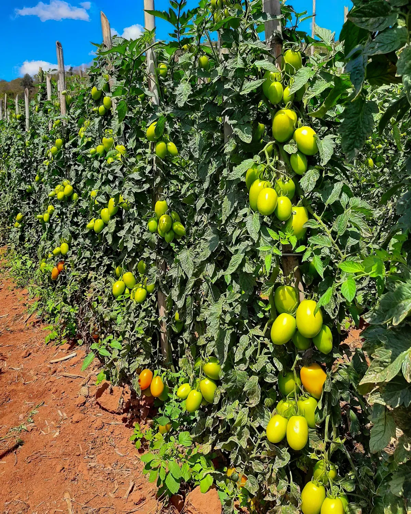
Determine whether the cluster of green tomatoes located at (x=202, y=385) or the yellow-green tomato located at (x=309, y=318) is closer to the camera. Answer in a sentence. Between the cluster of green tomatoes located at (x=202, y=385) and the yellow-green tomato located at (x=309, y=318), the one that comes first in depth is the yellow-green tomato.
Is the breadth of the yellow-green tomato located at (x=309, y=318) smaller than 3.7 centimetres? no
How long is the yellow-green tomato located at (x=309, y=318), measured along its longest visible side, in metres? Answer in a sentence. Along its longest axis, the yellow-green tomato located at (x=309, y=318) measures 0.075 metres.
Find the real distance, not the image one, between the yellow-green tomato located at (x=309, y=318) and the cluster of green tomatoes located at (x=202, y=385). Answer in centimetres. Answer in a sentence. As the crow flies, the yellow-green tomato located at (x=309, y=318) to the cluster of green tomatoes located at (x=202, y=385) is 42.0 centimetres.
